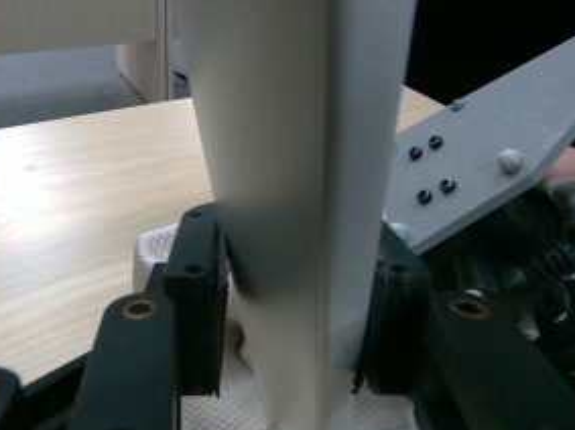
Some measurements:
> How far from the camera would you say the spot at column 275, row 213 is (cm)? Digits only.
7.1
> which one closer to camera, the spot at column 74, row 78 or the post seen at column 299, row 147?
post seen at column 299, row 147
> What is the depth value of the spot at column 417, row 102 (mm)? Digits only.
604
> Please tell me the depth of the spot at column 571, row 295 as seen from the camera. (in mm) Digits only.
136
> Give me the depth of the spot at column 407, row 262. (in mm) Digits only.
83
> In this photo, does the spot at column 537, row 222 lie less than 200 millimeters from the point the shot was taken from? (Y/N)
Y
